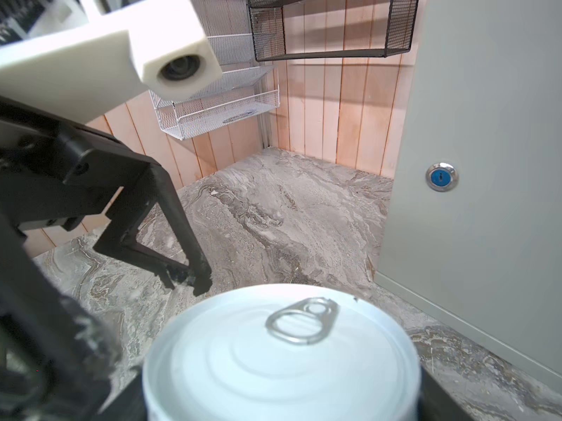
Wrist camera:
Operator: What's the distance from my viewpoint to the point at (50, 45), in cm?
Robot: Along the camera's viewing axis, the point at (50, 45) is 8 cm out.
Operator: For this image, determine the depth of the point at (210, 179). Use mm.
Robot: Along the camera's viewing axis, the point at (210, 179) is 661 mm out.
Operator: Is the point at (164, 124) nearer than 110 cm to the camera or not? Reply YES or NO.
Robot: YES
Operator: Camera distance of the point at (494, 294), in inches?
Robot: The point at (494, 294) has a depth from the camera of 9 in.
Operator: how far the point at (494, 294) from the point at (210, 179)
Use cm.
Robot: The point at (210, 179) lies at a distance from the point at (494, 294) of about 61 cm.
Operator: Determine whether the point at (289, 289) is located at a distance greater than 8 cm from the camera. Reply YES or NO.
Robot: YES
